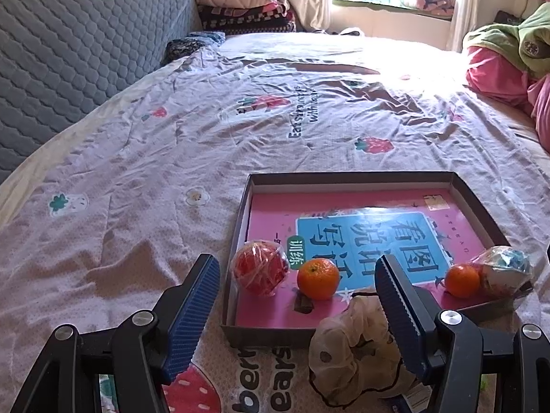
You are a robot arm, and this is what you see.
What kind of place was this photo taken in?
It was taken in a bedroom, looking across a bed towards a bright window.

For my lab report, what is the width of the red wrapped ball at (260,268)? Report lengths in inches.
Approximately 1.8 in.

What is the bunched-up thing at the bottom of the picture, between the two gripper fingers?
It is a piece of sheer beige fabric with dark spots, gathered up like a scrunchie.

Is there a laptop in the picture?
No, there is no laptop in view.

